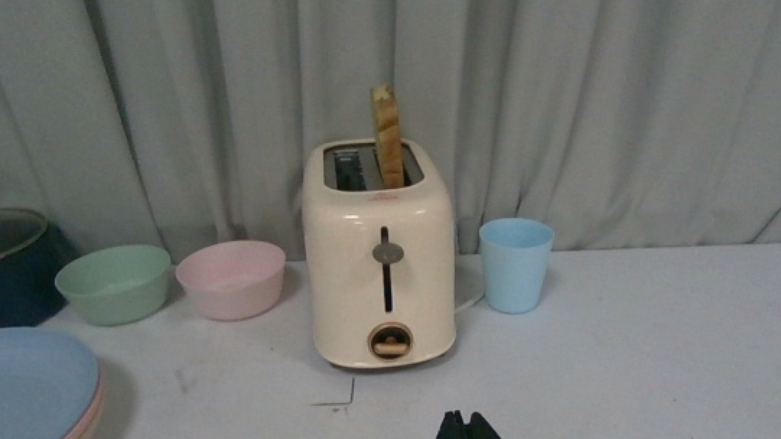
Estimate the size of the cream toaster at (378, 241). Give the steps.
Actual size ≈ 20.3 cm
Edges: (378, 162), (380, 367)
Size in the image = √((380 - 378)² + (367 - 162)²) = 205 px
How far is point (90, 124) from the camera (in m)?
0.614
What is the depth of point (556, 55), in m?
0.584
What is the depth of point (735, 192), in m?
0.691
